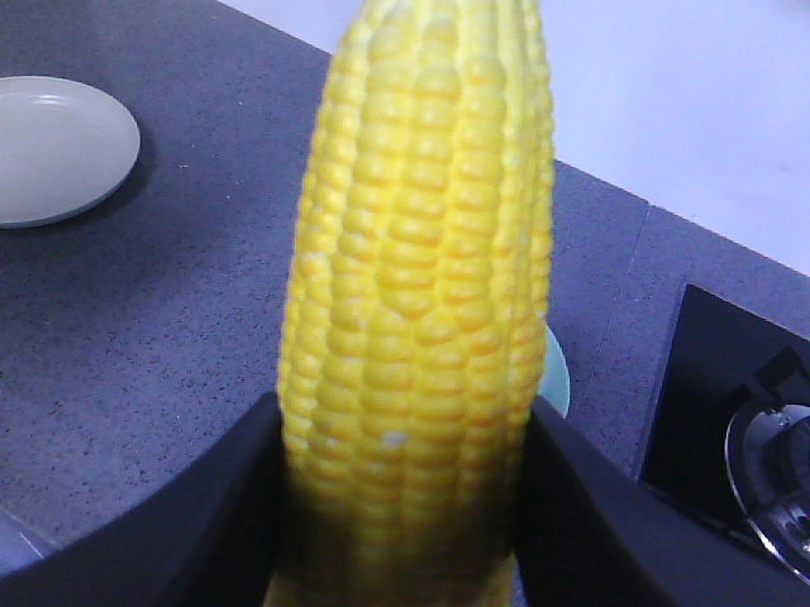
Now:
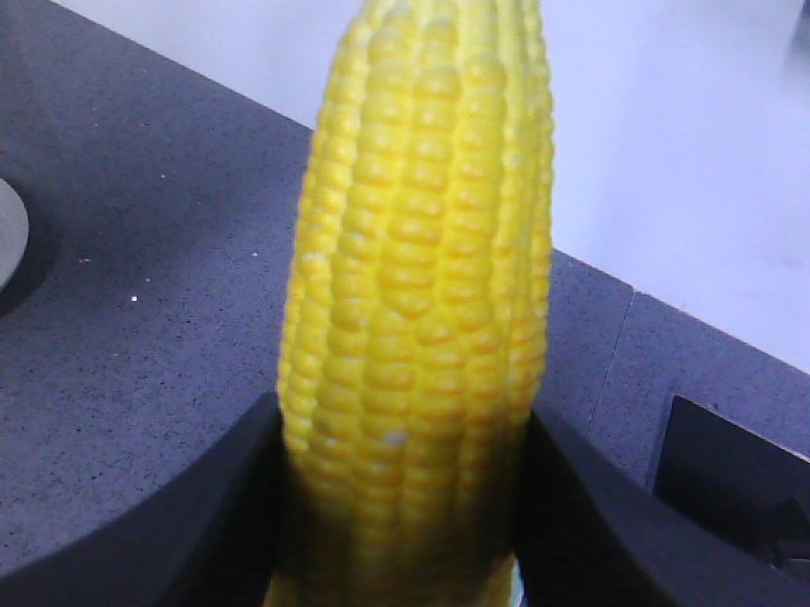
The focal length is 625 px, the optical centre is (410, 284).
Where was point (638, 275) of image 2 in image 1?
[654, 190]
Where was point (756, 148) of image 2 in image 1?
[757, 64]
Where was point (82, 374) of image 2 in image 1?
[193, 251]
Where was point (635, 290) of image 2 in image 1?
[651, 204]
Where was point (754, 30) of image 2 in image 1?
out of view
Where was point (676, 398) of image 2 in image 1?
[688, 287]
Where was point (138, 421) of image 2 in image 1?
[243, 286]
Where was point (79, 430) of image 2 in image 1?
[196, 290]
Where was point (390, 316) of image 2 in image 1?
moved
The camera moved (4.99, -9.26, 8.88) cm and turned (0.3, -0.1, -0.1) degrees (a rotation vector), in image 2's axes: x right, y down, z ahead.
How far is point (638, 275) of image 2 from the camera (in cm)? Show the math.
Match in image 1: (654, 190)
Lens distortion: small
Without the rotation = (654, 190) rotated by (-0.3, 0.1, 0.1) degrees = (655, 194)
Disparity in y = 194 − 275 = -81 px
Pixels from centre = 194 − 284 = -90 px
Depth = (focal length × move down − pixels from centre × move ahead) ÷ disparity = (625 × (-9.26) − (-90) × 8.88) ÷ (-81) = (-5787.5 − (-799.2)) ÷ (-81) = -4988.3 ÷ (-81) = 61.6 cm
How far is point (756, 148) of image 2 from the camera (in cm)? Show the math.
Match in image 1: (757, 64)
Lens distortion: small
Without the rotation = (757, 64) rotated by (-0.3, 0.1, 0.1) degrees = (758, 68)
Disparity in y = 68 − 148 = -80 px
Pixels from centre = 68 − 284 = -216 px
Depth = (focal length × move down − pixels from centre × move ahead) ÷ disparity = (625 × (-9.26) − (-216) × 8.88) ÷ (-80) = (-5787.5 − (-1918.08)) ÷ (-80) = -3869.42 ÷ (-80) = 48.4 cm
